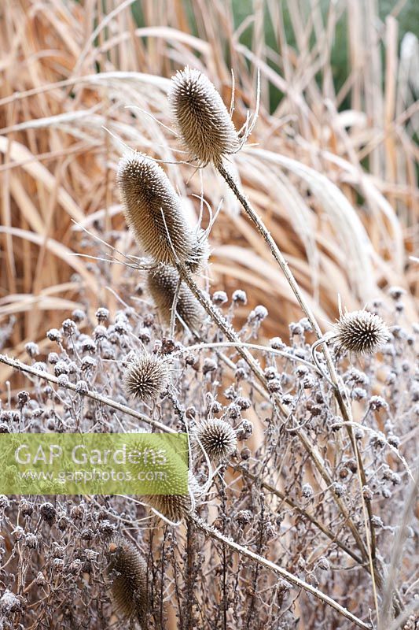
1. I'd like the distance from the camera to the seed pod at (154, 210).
72.9 centimeters.
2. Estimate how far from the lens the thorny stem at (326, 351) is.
72.5 centimeters.
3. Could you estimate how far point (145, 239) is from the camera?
73.4 centimeters.
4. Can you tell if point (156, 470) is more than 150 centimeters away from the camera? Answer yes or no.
No.
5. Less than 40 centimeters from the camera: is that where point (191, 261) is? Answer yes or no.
No.
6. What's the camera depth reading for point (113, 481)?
76.8 centimeters.
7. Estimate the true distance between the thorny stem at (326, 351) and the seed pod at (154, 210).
13.7 centimeters.
